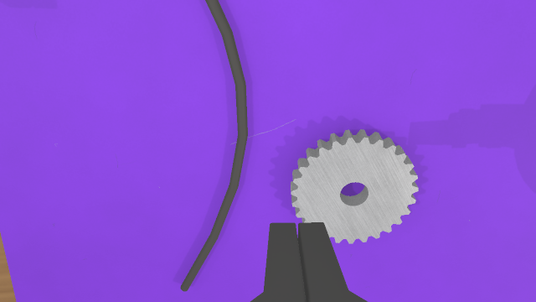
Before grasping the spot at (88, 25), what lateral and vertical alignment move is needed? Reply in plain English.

Pointing the fingers straight at the spot at (88, 25) calls for a shift of 7.8 cm to the left and 5.0 cm up.

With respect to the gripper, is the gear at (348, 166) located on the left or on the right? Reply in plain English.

Aligning the TCP with the gear at (348, 166) requires a shift to the right.

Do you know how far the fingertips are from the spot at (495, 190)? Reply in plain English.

The separation between the fingertips and the spot at (495, 190) measures 12.3 cm.

